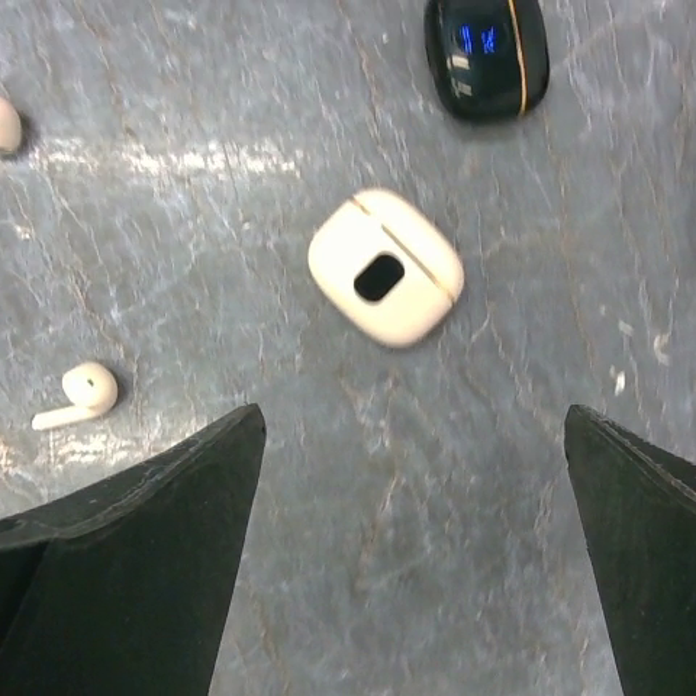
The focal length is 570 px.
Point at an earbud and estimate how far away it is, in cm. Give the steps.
Position in the image: (90, 384)
Opposite edges: (64, 374), (80, 421)
Size in pixels = sqrt((80 - 64)^2 + (421 - 374)^2) = 50 px
Physical size ≈ 1.7 cm
Distance from the camera = focal length * physical size / size in pixels = 570 * 1.7 / 50 = 19.4 cm
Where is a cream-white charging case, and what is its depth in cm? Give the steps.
Position in the image: (383, 264)
Opposite edges: (333, 214), (440, 321)
Size in pixels = sqrt((440 - 333)^2 + (321 - 214)^2) = 151 px
Physical size ≈ 5.3 cm
Distance from the camera = focal length * physical size / size in pixels = 570 * 5.3 / 151 = 20.0 cm
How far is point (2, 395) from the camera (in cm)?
19.5
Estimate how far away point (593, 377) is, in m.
0.237
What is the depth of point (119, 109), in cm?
19.9
